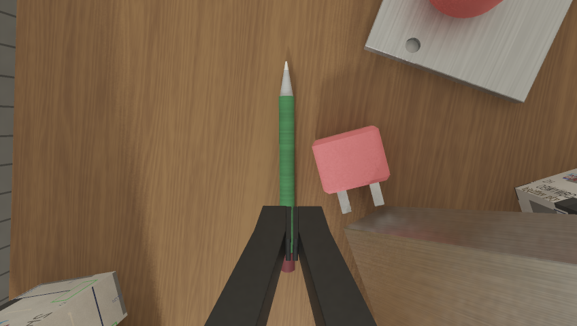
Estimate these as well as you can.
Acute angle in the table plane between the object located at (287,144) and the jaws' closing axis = 89 deg
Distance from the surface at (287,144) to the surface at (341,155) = 3.9 cm
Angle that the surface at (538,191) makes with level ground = 90 deg
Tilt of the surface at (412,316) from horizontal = 58 deg
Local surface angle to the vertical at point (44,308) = 0 deg
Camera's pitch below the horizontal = 80 deg
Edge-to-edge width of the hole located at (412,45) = 0.9 cm
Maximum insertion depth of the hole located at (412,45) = 0.6 cm
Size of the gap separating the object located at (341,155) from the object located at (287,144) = 1.3 cm
